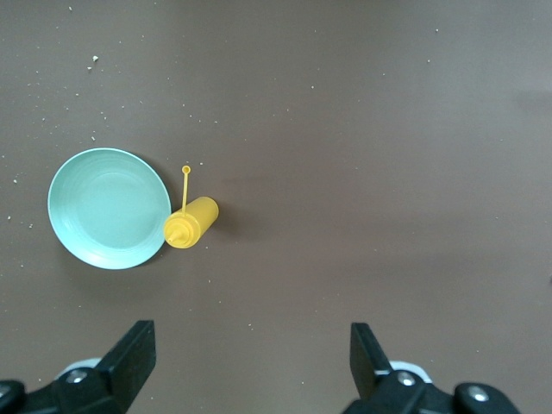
Which way should the end effector shift to line up with the yellow bottle near (188, 223), left or right? left
How much approach distance remains between the fingertips and the yellow bottle near (188, 223) in cm? Leave out the unit. 24.8
In the wrist image, what vertical offset does the yellow bottle near (188, 223) have from the end effector's pointing axis in cm? Leave out the unit. Use signs: + is up. 1.3
